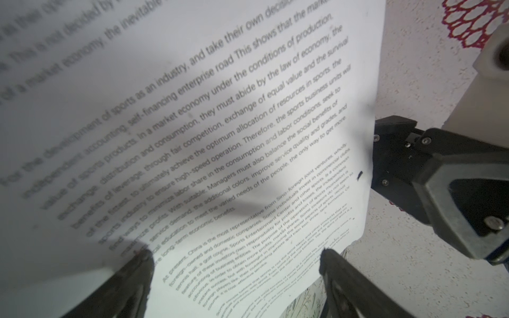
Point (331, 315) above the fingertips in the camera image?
no
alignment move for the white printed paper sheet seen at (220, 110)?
left: 8 millimetres, then up: 69 millimetres
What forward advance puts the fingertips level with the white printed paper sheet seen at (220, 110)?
21 millimetres
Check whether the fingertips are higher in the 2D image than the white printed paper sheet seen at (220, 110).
no
